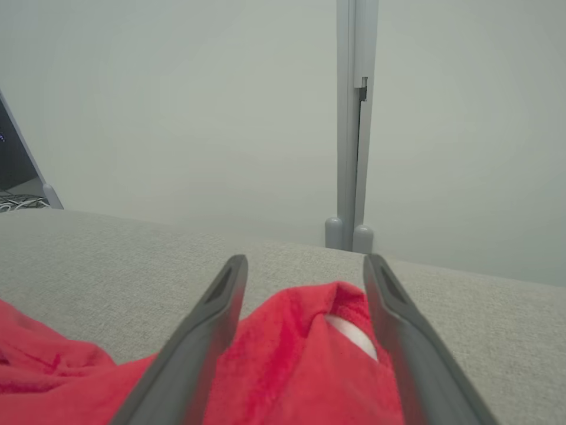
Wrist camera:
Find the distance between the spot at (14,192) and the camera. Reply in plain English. The z-distance from the camera to the spot at (14,192) is 175 cm.
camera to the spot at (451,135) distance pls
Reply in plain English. The range from the camera to the spot at (451,135) is 45 cm.
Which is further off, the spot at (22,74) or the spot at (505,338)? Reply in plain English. Of the spot at (22,74) and the spot at (505,338), the one farther from the camera is the spot at (22,74).
